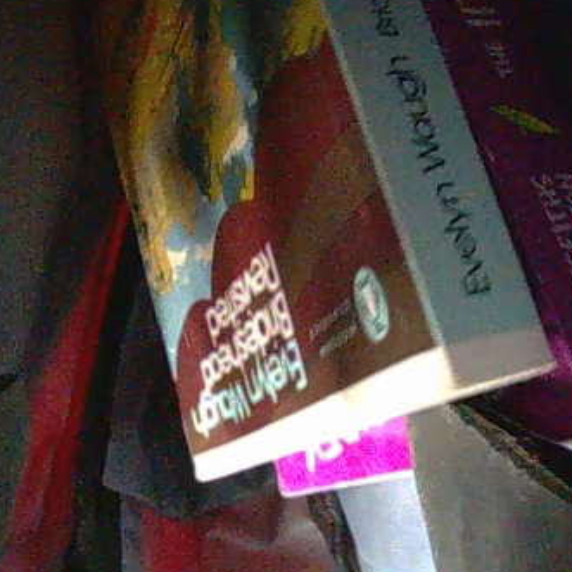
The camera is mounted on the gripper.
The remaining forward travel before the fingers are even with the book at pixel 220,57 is 5.2 centimetres.
